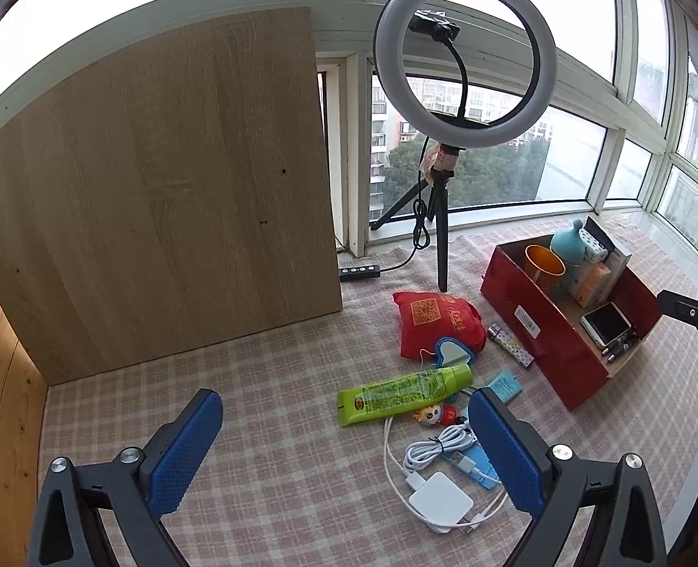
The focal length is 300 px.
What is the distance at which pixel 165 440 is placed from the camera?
6.7 cm

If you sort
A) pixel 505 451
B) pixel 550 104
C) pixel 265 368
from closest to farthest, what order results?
pixel 505 451, pixel 265 368, pixel 550 104

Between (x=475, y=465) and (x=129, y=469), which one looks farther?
(x=475, y=465)

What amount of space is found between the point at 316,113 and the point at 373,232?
0.286 meters

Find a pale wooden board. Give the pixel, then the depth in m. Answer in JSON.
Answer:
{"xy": [157, 193], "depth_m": 0.270}

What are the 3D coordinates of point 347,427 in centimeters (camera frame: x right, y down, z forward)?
(-0.1, 15.9, 30.1)

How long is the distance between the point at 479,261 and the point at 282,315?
1.181ft

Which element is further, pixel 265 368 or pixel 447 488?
pixel 265 368

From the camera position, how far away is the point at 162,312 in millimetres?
333

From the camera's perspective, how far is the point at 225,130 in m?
0.268

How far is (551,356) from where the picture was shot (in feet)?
1.050

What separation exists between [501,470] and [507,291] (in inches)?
14.56

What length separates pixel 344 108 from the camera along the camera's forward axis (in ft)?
1.200

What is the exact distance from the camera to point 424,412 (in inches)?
11.61

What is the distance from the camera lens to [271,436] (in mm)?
290

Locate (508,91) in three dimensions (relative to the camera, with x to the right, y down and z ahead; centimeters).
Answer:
(31.8, -39.1, 44.1)

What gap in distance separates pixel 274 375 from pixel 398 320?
186 millimetres

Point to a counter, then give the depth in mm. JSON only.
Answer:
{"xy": [278, 483], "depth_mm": 250}

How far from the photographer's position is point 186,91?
230mm
